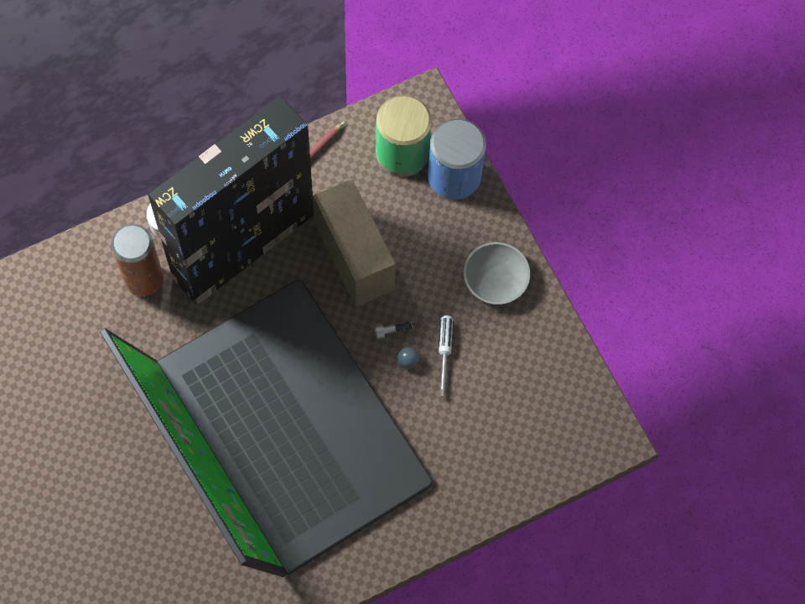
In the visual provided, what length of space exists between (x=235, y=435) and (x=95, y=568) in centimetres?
24.4

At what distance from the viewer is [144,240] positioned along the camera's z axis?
2.176 m

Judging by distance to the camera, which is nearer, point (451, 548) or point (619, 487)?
point (451, 548)

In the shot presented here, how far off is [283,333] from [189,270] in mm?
170

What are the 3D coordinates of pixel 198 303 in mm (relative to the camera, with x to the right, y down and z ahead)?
(-274, 2, 2285)

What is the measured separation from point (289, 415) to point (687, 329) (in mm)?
1187

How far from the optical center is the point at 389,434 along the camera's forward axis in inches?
87.46

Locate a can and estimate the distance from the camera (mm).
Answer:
(456, 158), 2251 mm

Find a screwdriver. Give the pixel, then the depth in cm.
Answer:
(445, 346), 225.9 cm

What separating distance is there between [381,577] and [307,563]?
0.314 ft

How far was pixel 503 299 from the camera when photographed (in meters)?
2.290

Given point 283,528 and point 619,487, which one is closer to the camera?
point 283,528

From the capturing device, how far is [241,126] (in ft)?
6.795

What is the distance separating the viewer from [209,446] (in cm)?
220.5

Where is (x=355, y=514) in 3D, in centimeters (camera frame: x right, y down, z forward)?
(-6.0, 27.3, 218.4)

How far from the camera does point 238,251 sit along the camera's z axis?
7.350 feet

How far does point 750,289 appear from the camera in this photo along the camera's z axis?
3.224m

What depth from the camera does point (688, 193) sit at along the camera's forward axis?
129.53 inches

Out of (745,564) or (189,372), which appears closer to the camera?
(189,372)
